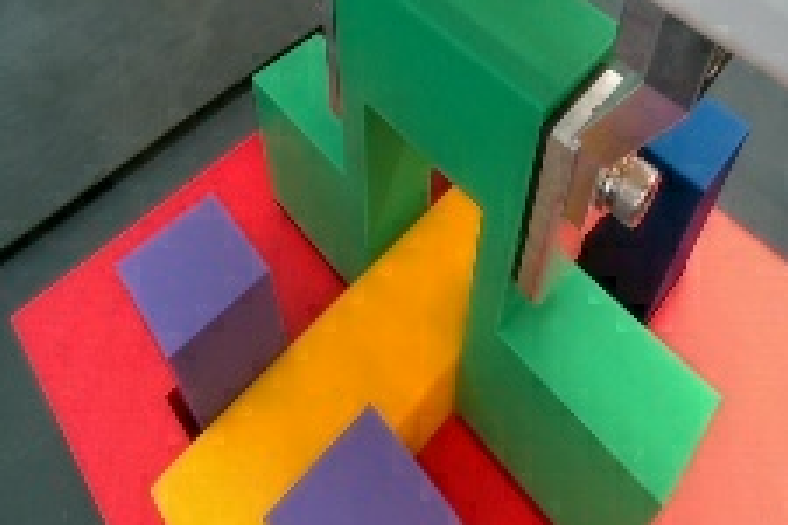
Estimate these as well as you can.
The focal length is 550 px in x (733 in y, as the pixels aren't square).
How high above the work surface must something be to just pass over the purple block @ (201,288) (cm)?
Its top is 10.7 centimeters up.
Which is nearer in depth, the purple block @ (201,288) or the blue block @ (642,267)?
The purple block is closest.
